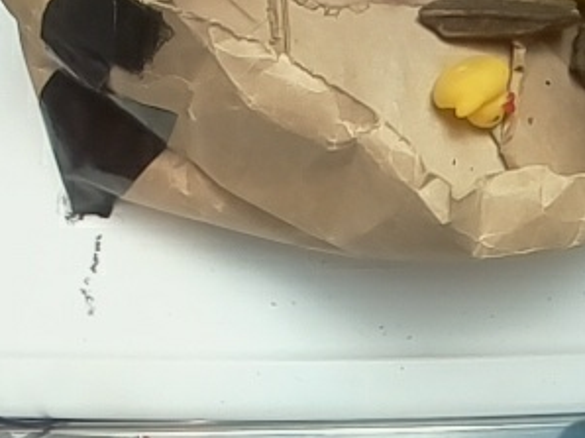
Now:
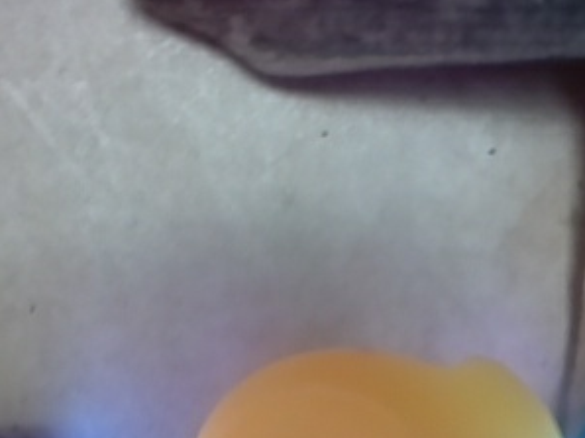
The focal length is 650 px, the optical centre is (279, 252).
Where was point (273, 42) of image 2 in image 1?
[447, 30]
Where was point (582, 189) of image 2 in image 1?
[510, 69]
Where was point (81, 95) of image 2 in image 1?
[404, 38]
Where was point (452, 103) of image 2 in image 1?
[482, 49]
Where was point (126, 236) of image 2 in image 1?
[410, 68]
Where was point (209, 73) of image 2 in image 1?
[431, 37]
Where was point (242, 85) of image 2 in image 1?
[438, 40]
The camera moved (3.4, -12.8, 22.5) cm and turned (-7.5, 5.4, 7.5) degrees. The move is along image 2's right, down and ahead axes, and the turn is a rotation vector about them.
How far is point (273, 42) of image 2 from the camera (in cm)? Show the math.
Match in image 1: (447, 30)
Lens distortion: small
Corrected for the turn = (447, 30) rotated by (7.5, -5.4, -7.5) degrees = (354, -82)
Disparity in y = -82 - 42 = -124 px
Pixels from centre = -82 - 252 = -334 px
Depth = (focal length * move down - pixels from centre * move ahead) / disparity = (650 * (-12.8) - (-334) * 22.5) / (-124) = (-8320 - (-7515)) / (-124) = -805 / (-124) = 6.5 cm
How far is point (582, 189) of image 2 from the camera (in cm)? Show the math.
Match in image 1: (510, 69)
Lens distortion: small
Corrected for the turn = (510, 69) rotated by (7.5, -5.4, -7.5) degrees = (421, -46)
Disparity in y = -46 - 189 = -235 px
Pixels from centre = -46 - 252 = -298 px
Depth = (focal length * move down - pixels from centre * move ahead) / disparity = (650 * (-12.8) - (-298) * 22.5) / (-235) = (-8320 - (-6705)) / (-235) = -1615 / (-235) = 6.9 cm
